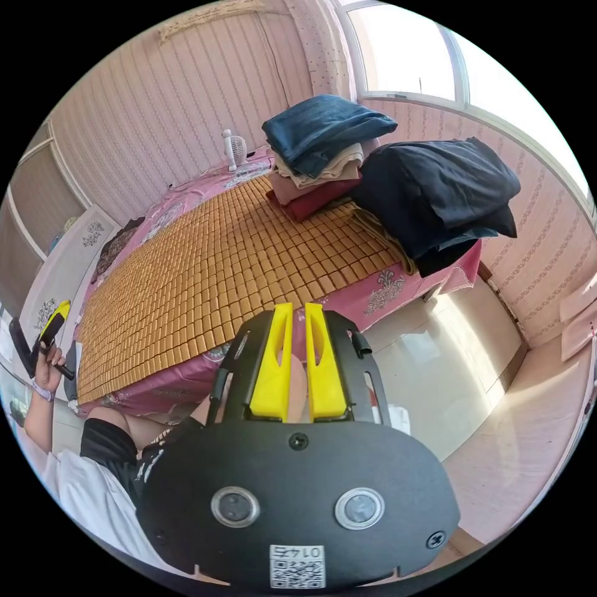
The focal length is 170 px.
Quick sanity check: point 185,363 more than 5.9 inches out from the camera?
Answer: yes
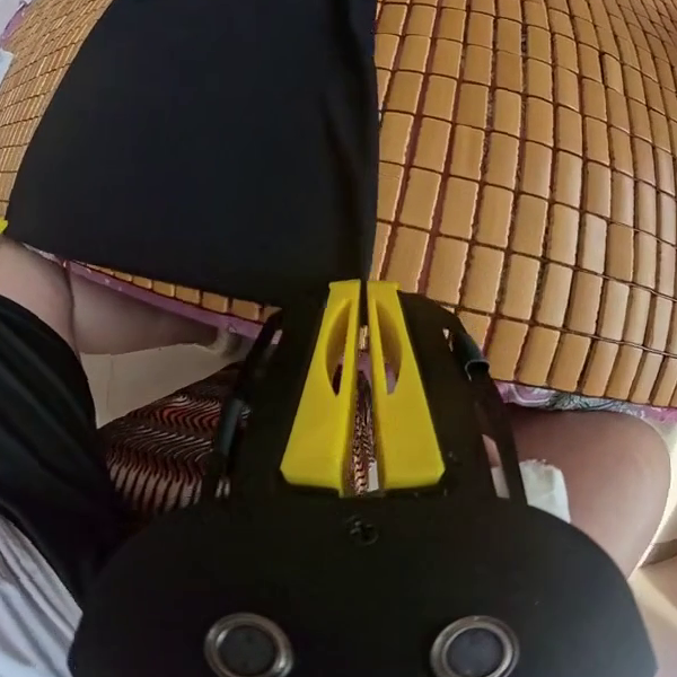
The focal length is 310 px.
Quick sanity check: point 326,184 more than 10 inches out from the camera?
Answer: no
